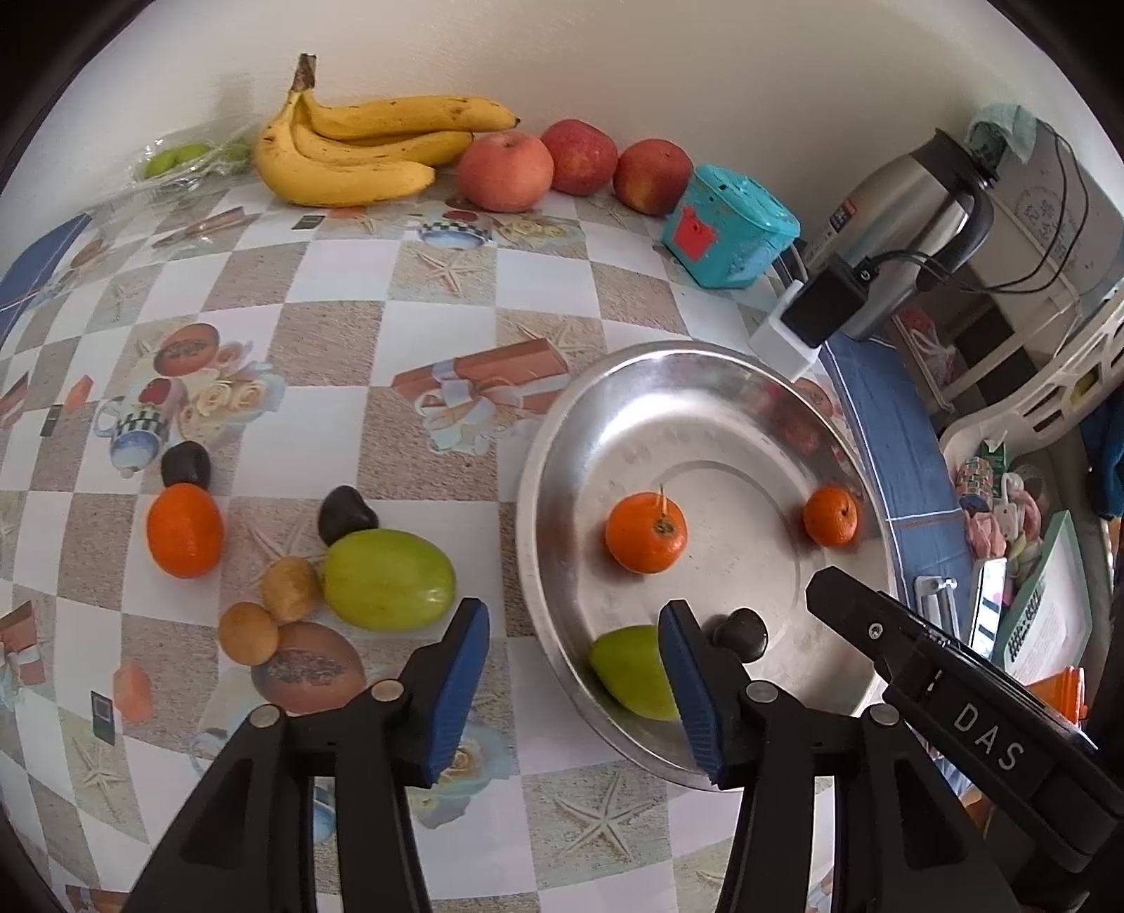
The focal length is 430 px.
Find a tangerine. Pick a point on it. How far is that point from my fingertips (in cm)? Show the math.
Where the fingertips would meet: pixel (568, 607), depth ≈ 13.1 cm
Tangerine: pixel (645, 527), depth ≈ 17.9 cm
Ahead = object depth − fingertip depth = 17.9 − 13.1 = 4.8 cm
Right of the fingertips ≈ 3.2 cm
Down from the fingertips ≈ -2.1 cm
Straight-line distance = √(ahead² + right² + down²) = √(4.8² + 3.2² + (-2.1)²) = 6.1 cm
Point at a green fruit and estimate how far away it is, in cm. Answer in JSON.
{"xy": [384, 578], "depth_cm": 13.8}
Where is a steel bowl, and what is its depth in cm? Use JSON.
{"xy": [693, 420], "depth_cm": 24.6}
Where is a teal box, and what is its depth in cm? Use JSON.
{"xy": [728, 226], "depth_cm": 25.5}
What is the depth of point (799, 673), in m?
0.205
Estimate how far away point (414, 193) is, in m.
0.249
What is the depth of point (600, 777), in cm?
16.0
